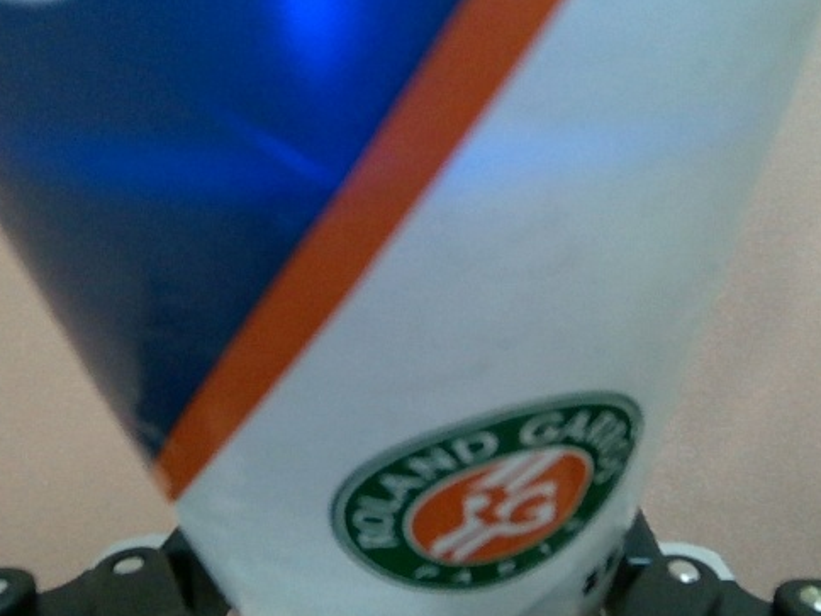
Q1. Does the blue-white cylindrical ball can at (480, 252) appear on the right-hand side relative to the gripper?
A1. Yes

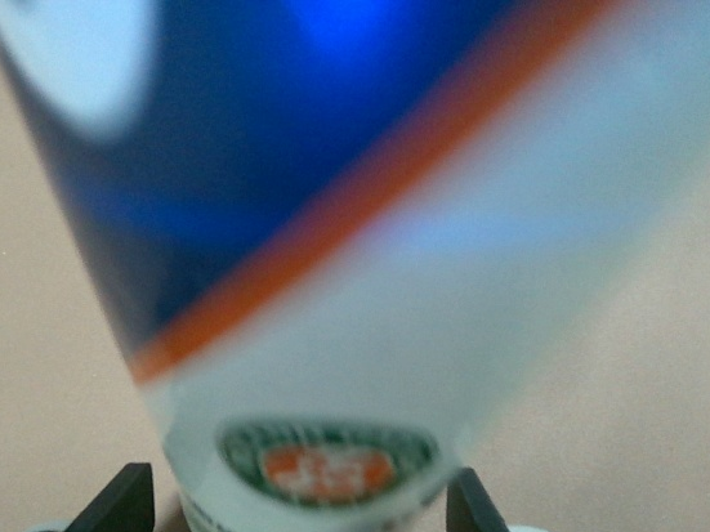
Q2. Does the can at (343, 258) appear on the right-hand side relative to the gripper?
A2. Yes

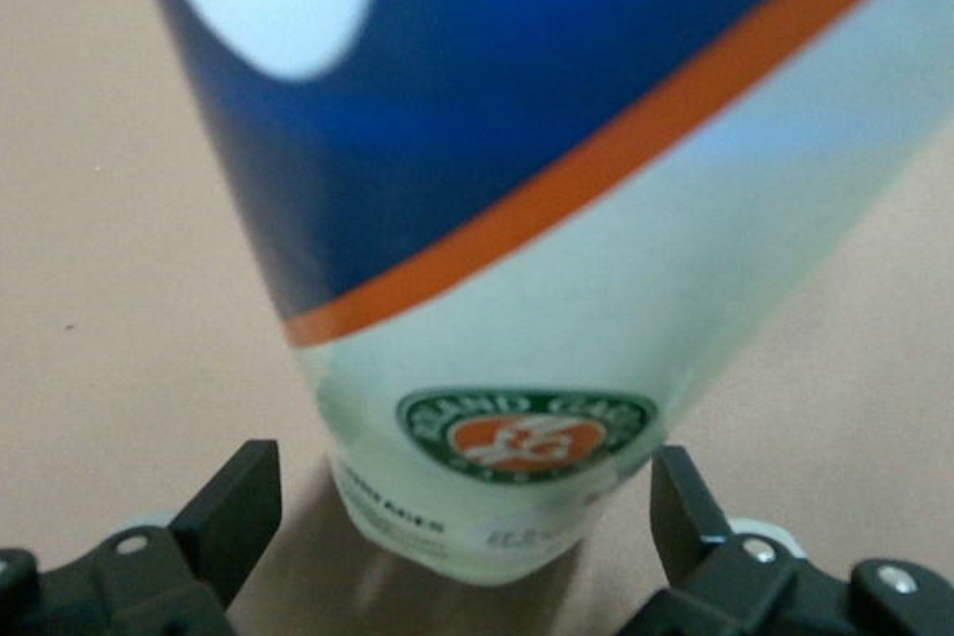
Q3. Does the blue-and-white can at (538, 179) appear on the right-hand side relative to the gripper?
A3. Yes

